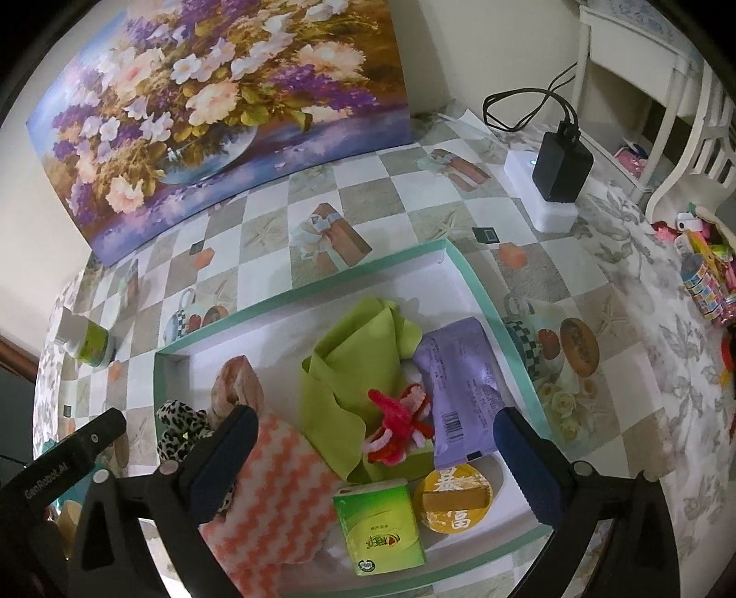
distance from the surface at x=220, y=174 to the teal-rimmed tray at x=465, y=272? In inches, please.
13.8 in.
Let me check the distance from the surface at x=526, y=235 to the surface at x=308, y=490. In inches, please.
11.6 in.
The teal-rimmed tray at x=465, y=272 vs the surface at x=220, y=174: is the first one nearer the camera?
Yes.
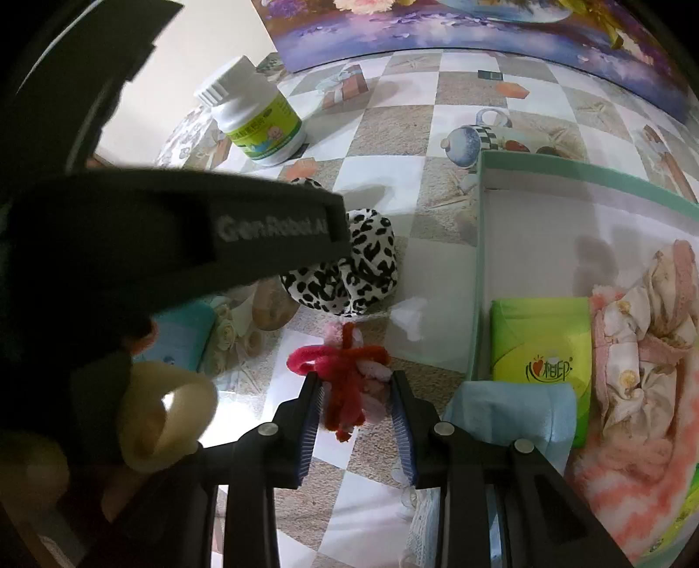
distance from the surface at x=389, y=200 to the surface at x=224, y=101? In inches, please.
5.8 in.
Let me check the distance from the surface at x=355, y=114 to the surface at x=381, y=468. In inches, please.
10.6 in.
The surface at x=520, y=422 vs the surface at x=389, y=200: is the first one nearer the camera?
Yes.
